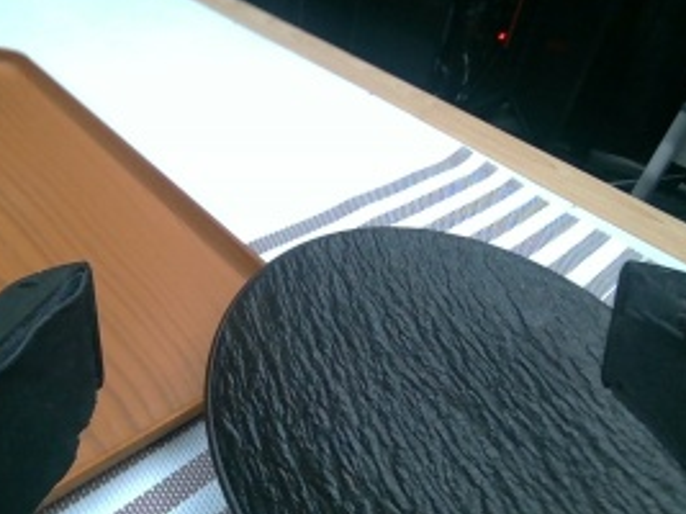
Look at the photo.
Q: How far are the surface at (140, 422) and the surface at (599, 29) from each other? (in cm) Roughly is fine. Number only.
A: 171
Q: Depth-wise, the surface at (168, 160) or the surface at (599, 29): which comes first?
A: surface at (168, 160)
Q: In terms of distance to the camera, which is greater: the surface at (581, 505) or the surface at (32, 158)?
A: surface at (32, 158)
